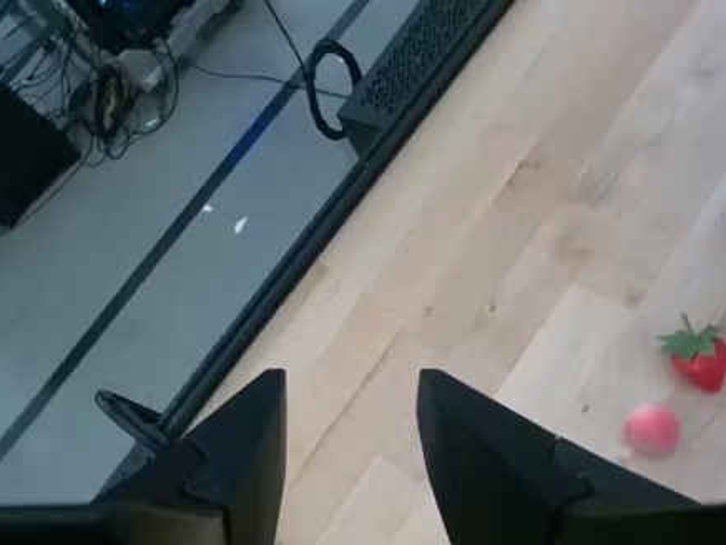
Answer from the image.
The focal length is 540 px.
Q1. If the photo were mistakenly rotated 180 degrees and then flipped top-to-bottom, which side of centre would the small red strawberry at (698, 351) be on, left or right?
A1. left

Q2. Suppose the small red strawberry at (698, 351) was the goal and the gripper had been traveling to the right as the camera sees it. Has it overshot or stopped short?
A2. stopped short

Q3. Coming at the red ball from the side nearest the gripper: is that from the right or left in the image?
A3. left

